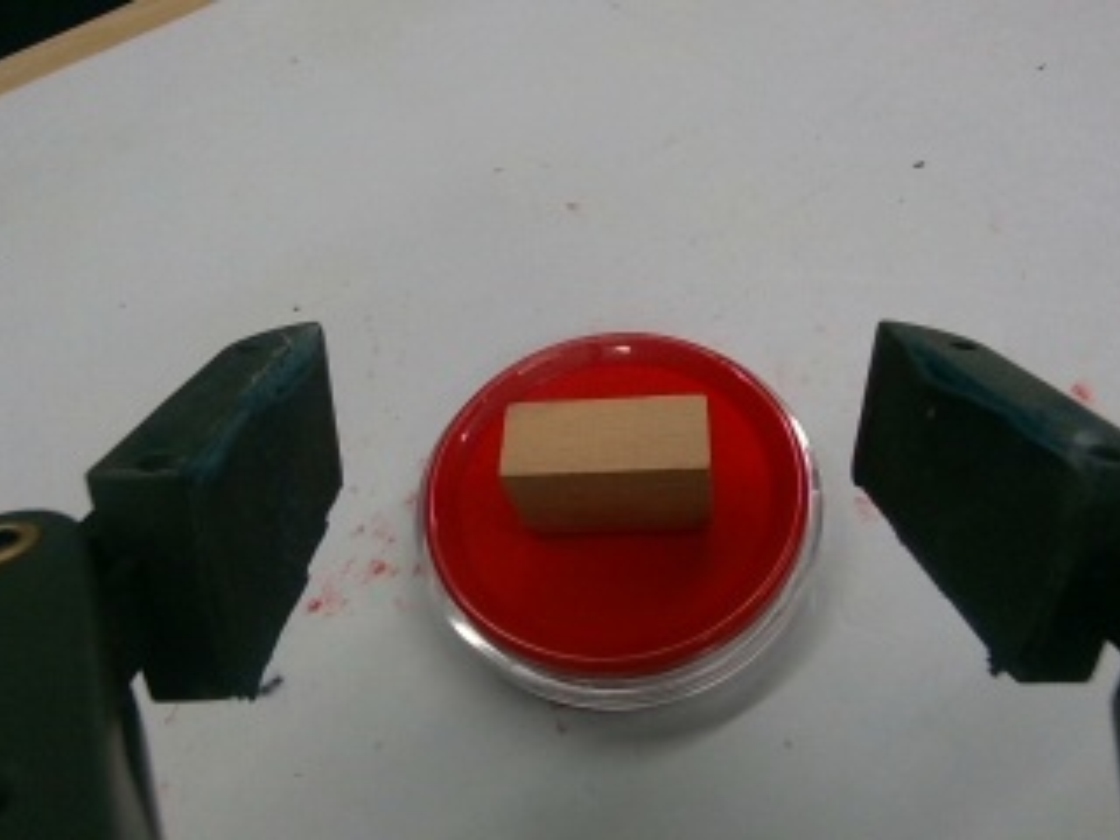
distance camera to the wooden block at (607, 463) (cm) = 12.7
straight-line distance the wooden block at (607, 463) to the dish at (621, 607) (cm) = 2.8
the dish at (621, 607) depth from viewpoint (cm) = 13.7
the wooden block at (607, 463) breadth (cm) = 3.5
